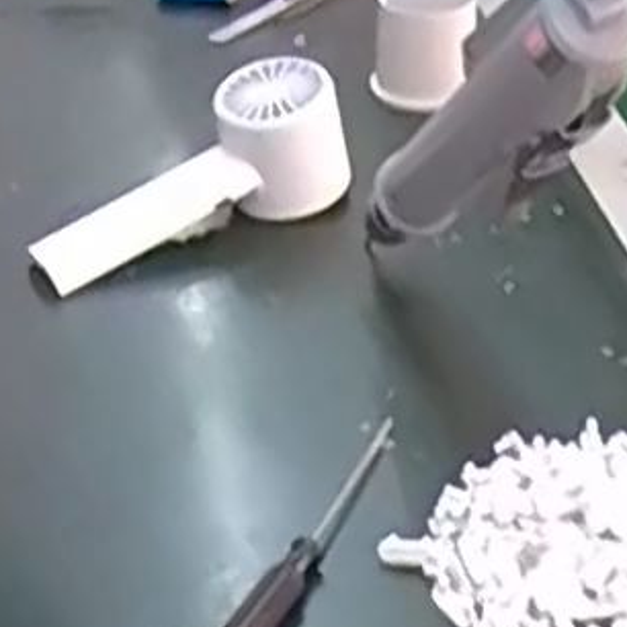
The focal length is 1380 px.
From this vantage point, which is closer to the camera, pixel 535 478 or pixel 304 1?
pixel 535 478

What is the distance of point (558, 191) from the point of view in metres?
0.649

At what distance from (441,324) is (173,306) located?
116 mm

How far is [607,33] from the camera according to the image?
1.386ft

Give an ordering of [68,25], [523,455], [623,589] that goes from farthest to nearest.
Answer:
[68,25] → [523,455] → [623,589]

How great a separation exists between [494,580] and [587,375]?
137 millimetres

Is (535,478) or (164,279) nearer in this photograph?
(535,478)

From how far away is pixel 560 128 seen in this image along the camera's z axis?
44.9 cm

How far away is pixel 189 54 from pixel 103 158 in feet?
0.321

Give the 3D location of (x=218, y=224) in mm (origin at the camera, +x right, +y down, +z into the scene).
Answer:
(-45, -42, 652)

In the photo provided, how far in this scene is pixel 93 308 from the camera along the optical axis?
59.2 cm

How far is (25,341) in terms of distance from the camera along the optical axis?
57.9 centimetres

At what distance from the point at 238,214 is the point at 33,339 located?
0.123 m

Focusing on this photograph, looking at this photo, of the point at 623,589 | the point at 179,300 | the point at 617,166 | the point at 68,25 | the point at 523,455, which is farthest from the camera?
the point at 68,25

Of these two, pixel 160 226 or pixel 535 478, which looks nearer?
pixel 535 478

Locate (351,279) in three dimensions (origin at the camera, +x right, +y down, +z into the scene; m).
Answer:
(0.017, -0.015, 0.630)

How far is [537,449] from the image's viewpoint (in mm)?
494

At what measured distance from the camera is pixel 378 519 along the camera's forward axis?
487 mm

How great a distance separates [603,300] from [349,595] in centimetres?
20.1

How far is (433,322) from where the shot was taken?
1.974 feet

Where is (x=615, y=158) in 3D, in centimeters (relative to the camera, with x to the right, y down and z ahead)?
(14.5, -7.4, 67.7)

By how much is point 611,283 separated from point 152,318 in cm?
19.7

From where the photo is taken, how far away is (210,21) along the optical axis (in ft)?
2.788
